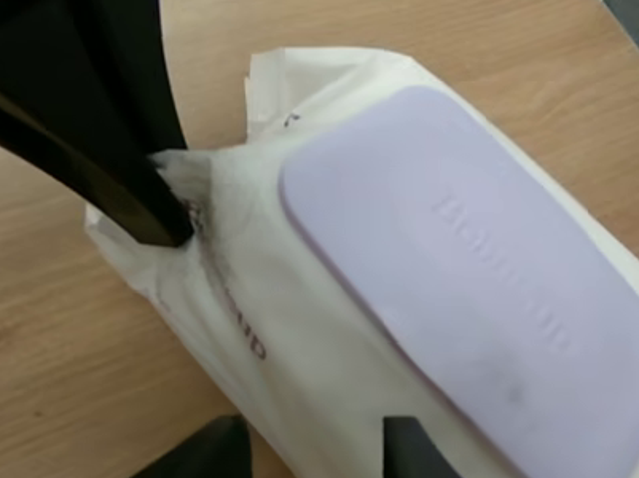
- Camera distance of pixel (604,290)? Round it.
- I'd say 6 inches.
- Determine whether pixel (391,204) is positioned at a distance of less than 4 inches from the camera.
- no
- If you stretched a string from pixel (134,179) straight to pixel (466,289), how long would it be? Round it.
- approx 3 inches
